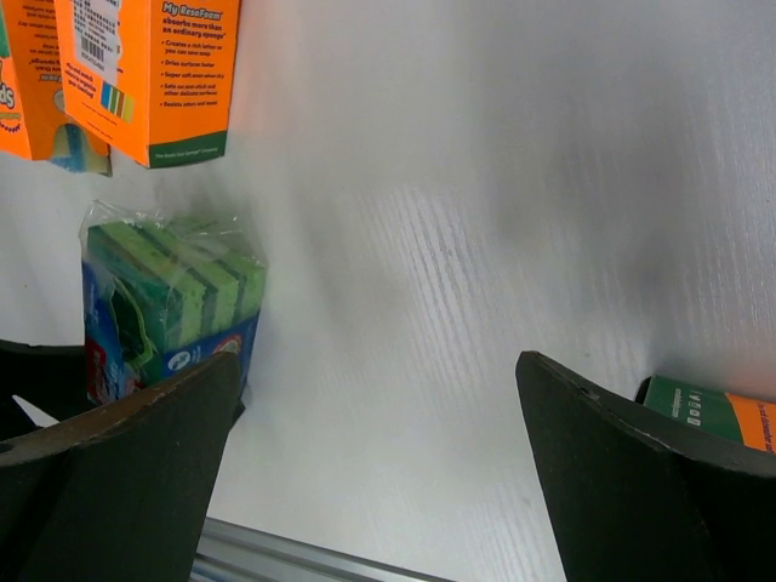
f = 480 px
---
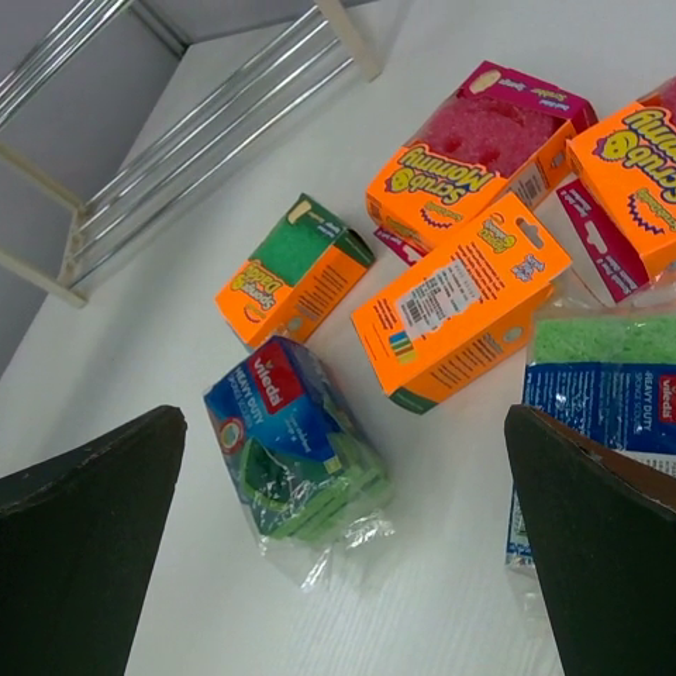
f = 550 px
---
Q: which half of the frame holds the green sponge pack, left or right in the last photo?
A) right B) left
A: A
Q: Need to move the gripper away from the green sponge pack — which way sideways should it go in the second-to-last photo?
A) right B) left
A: A
